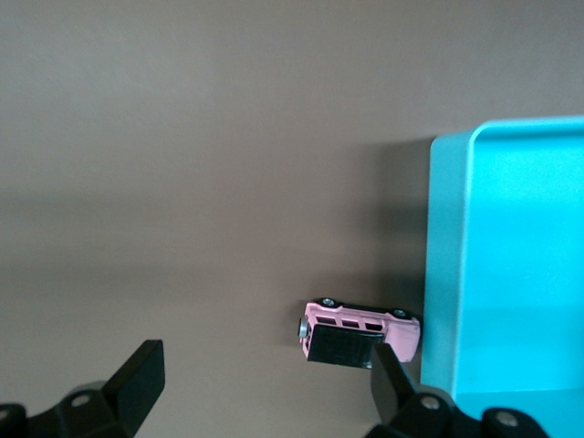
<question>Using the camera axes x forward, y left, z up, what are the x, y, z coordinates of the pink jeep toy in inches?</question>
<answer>(12.3, -1.5, -3.9)</answer>
